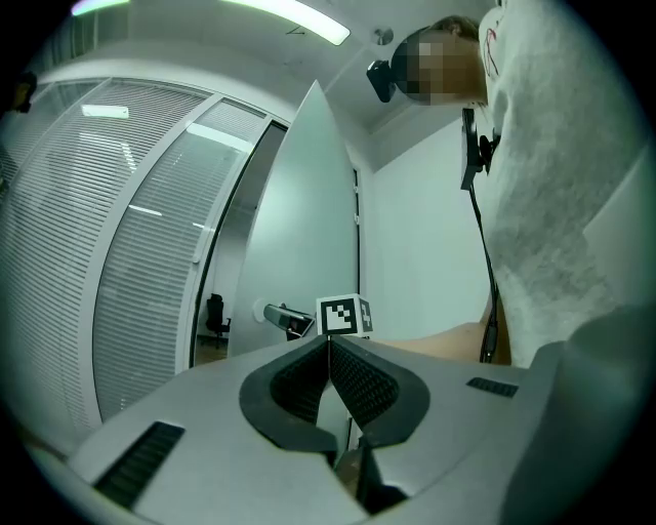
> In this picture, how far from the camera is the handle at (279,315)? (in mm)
The handle at (279,315) appears at a camera distance of 259 mm.
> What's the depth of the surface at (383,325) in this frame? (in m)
The surface at (383,325) has a depth from the camera of 1.038 m.
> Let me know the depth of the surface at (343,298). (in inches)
Seen from the camera, the surface at (343,298) lies at a depth of 9.1 in.
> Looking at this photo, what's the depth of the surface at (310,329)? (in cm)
From the viewpoint of this photo, the surface at (310,329) is 22.6 cm away.
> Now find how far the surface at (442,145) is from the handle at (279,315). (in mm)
The handle at (279,315) and the surface at (442,145) sit about 1614 mm from each other.
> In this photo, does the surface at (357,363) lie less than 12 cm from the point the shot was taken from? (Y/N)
Y
